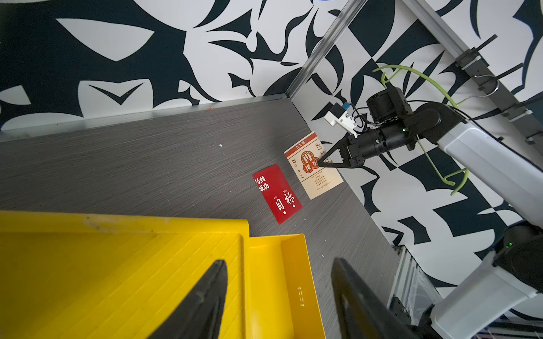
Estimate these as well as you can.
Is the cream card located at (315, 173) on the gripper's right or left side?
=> right
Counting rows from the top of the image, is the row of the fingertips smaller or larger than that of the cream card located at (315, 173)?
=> Larger.
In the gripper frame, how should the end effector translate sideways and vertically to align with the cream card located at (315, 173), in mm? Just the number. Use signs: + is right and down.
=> [100, 154]
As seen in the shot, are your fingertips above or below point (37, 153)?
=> Below.
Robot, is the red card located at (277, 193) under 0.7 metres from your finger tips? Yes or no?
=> Yes.
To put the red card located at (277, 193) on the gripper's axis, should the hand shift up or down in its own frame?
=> down
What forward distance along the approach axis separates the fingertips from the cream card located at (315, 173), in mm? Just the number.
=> 359
